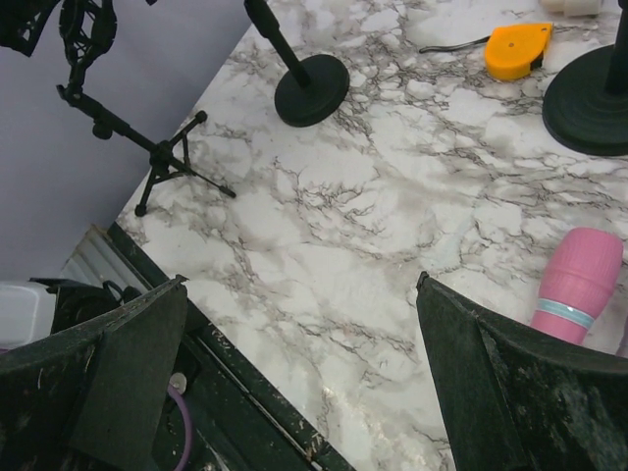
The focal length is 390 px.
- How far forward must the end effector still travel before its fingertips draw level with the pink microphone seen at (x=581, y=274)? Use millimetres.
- 70mm
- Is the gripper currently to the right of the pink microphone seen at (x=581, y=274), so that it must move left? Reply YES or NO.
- NO
